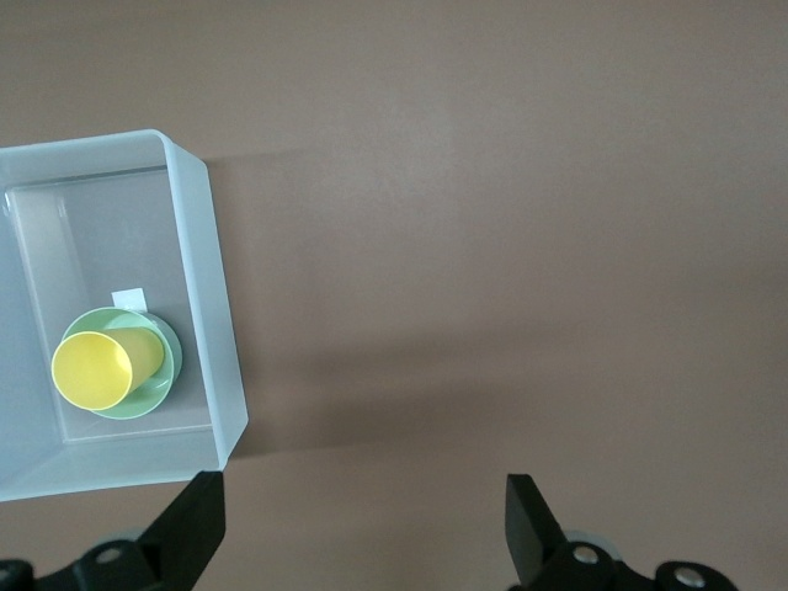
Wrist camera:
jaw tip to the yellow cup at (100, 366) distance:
15.7 in
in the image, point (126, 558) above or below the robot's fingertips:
below
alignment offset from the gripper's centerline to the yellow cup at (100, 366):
10.8 in to the left and 1.0 in down
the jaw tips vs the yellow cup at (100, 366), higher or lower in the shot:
lower
